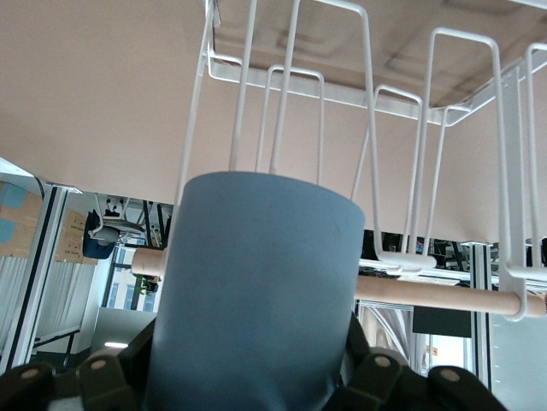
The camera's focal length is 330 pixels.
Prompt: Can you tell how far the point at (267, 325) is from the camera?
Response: 3.5 inches

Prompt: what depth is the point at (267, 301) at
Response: 3.6 inches

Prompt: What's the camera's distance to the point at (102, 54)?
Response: 11.2 inches

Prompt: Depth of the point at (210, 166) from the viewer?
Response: 21.5 inches

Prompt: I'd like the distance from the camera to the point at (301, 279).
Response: 3.7 inches

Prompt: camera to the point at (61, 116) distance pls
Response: 16.5 inches

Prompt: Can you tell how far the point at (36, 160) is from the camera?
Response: 24.3 inches

